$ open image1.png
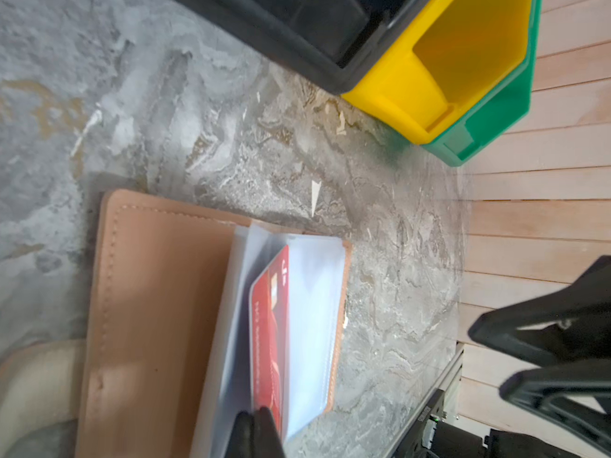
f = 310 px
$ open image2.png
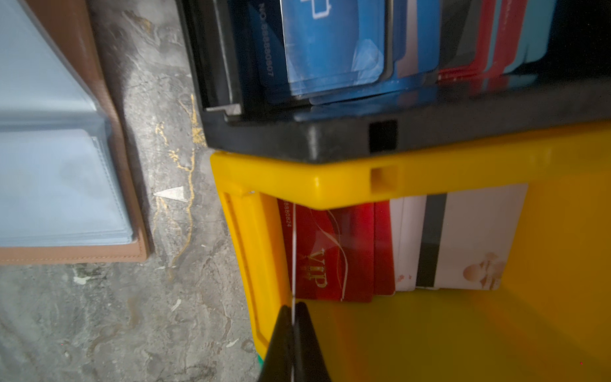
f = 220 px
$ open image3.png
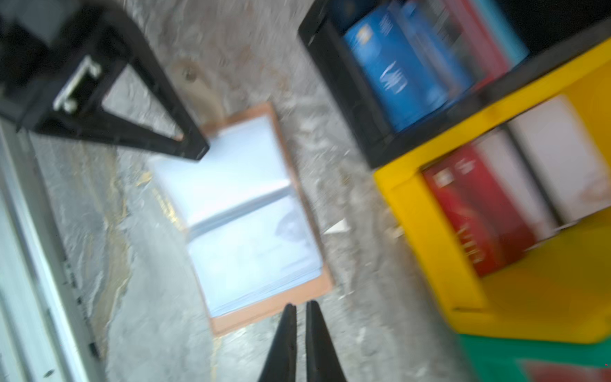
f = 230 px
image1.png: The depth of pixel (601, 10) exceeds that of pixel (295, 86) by 446 mm.
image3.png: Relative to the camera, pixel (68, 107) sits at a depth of 106 mm.
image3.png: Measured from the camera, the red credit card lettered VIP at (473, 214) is 191 mm away.
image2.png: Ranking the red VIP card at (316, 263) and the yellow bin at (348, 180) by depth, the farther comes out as the red VIP card.
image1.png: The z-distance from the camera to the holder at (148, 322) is 93 mm.
